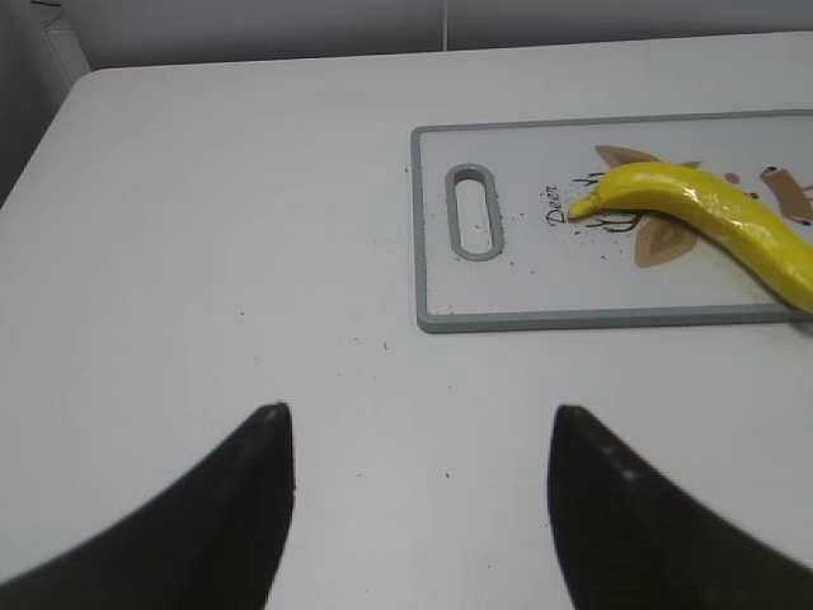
[request] Along the approach axis only, how far from the fingertips to the cutting board at pixel [438, 272]? Use a full sentence.
[reply] Along where the gripper points, the separation between its tips and the cutting board at pixel [438, 272] is 326 mm.
[request] Please say if the cutting board at pixel [438, 272] is on the left or right of the tool. Use a full sentence.
[reply] To bring the tool in line with the cutting board at pixel [438, 272], nudge it right.
